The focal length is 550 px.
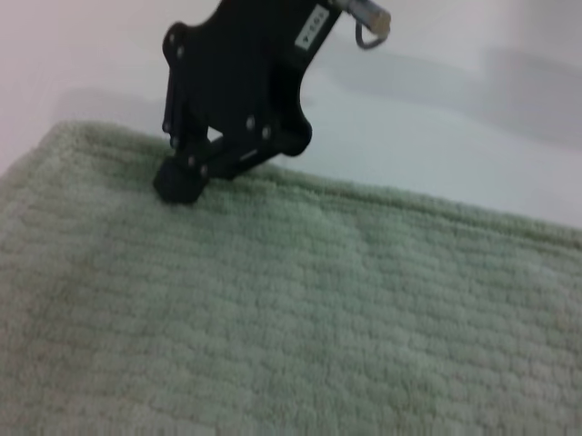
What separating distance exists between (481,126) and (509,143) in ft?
0.070

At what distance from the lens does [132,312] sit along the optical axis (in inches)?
9.04

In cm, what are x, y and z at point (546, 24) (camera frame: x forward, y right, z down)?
(48.2, 22.6, -17.0)

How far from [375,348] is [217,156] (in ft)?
0.357

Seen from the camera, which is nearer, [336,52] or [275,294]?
[275,294]

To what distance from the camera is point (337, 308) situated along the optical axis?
0.240 metres

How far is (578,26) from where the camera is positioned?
486 millimetres

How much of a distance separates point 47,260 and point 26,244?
0.014 m

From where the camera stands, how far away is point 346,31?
17.19 inches

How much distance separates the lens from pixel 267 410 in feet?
0.673

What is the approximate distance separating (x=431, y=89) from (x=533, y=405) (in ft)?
0.773

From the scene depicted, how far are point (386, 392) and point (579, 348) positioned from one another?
89mm

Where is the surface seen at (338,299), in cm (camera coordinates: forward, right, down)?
(24.3, 2.4, 3.5)

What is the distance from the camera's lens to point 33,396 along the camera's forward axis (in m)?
0.202

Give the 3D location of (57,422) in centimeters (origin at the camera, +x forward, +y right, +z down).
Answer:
(19.6, -7.9, 7.1)

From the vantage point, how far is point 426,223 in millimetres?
280

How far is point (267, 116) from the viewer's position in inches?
9.10

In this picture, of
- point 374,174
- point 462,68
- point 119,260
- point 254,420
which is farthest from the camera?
point 462,68

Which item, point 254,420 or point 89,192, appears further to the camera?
point 89,192

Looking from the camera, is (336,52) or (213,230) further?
(336,52)

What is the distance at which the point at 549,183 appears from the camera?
12.77 inches

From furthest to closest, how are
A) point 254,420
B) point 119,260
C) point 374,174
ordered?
point 374,174
point 119,260
point 254,420

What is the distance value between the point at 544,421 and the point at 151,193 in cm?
19.9
